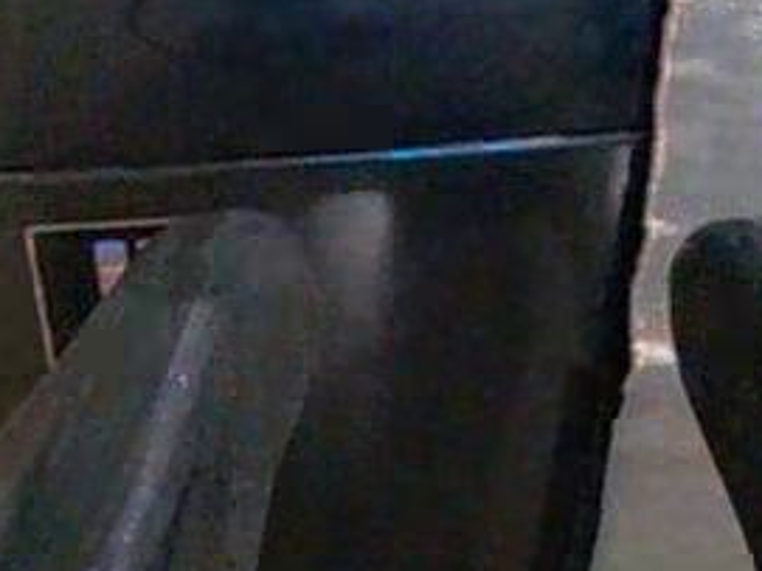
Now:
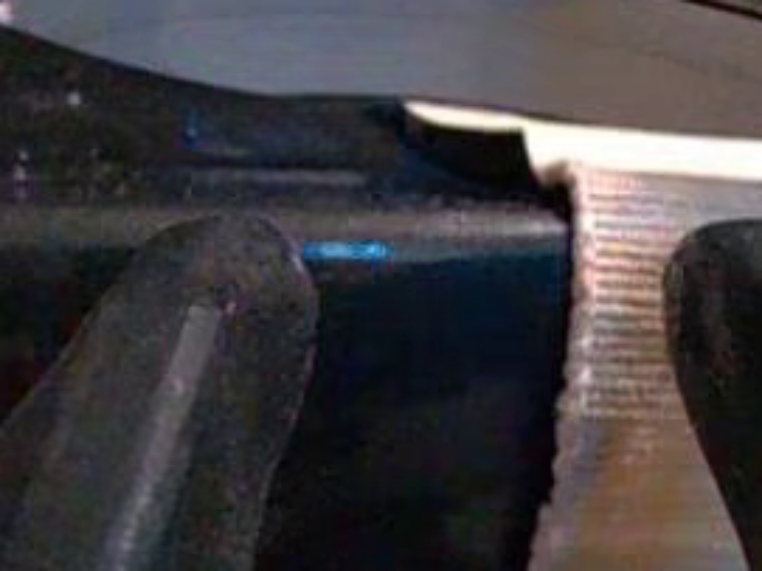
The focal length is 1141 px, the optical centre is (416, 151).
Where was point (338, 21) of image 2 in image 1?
out of view
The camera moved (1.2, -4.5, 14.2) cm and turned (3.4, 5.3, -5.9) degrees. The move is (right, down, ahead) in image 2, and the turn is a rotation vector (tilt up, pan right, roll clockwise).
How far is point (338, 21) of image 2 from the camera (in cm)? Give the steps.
Match in image 1: out of view, so can't triangulate
Depth by eye ~ 63.3 cm
